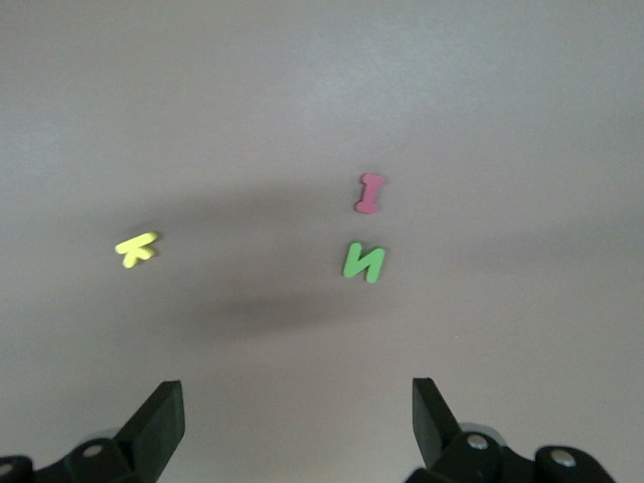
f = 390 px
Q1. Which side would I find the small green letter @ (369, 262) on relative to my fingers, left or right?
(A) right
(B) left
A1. (A)

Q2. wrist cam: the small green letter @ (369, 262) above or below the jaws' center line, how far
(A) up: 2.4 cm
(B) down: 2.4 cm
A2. (A)

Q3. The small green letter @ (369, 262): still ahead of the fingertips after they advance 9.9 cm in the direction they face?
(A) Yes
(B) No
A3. (A)

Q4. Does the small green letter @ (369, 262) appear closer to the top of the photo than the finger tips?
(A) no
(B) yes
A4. (B)

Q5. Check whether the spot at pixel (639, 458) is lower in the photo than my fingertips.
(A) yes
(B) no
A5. (A)

